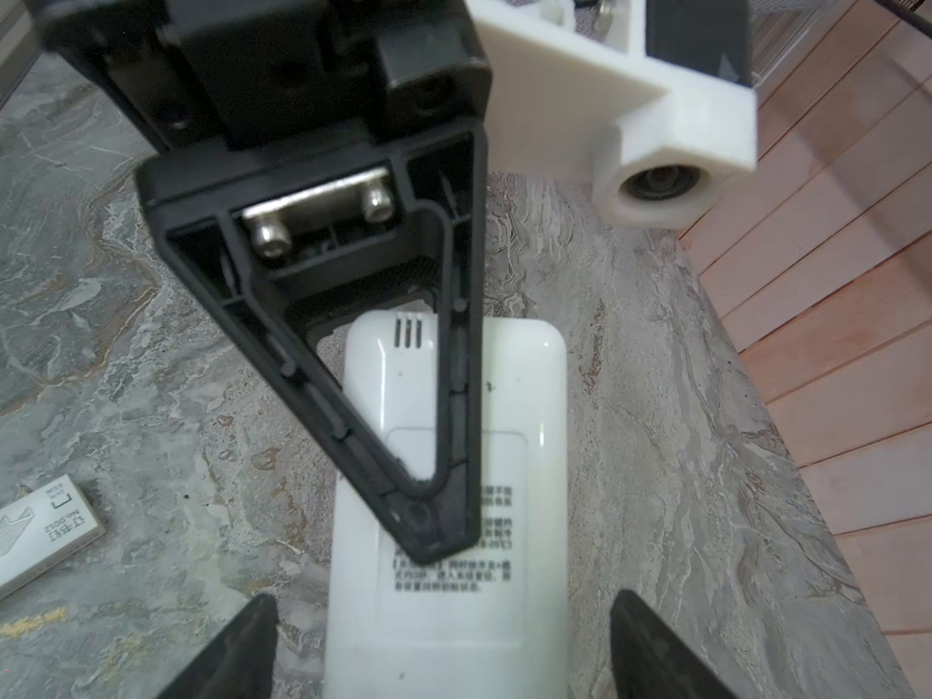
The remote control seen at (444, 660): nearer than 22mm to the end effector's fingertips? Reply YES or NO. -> YES
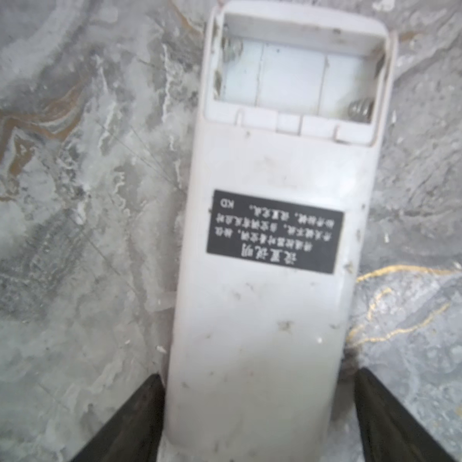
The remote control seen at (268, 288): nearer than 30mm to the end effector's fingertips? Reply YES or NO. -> NO
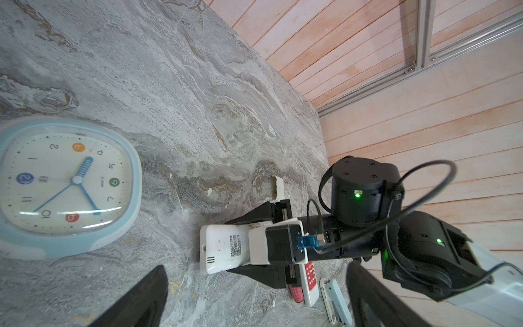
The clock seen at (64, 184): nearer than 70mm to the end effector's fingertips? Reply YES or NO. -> NO
